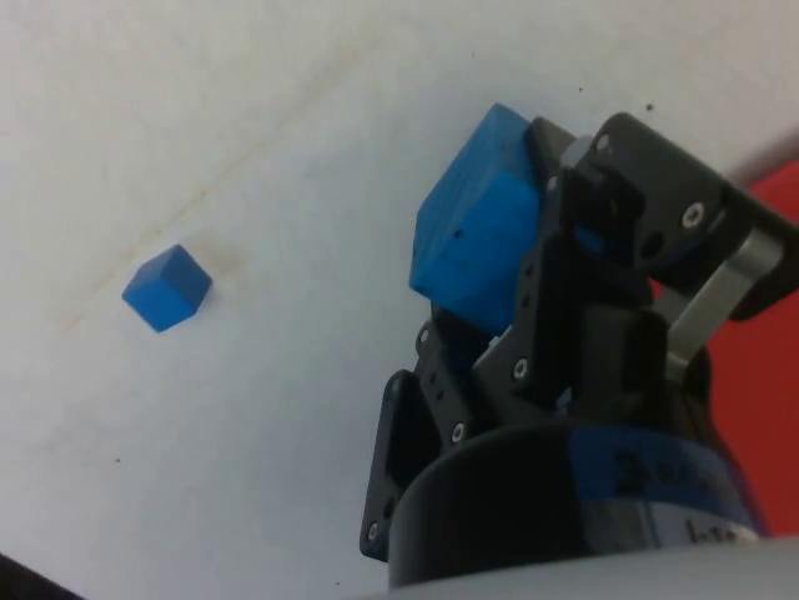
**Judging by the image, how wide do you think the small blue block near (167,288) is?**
The width across the small blue block near (167,288) works out to 4.0 cm.

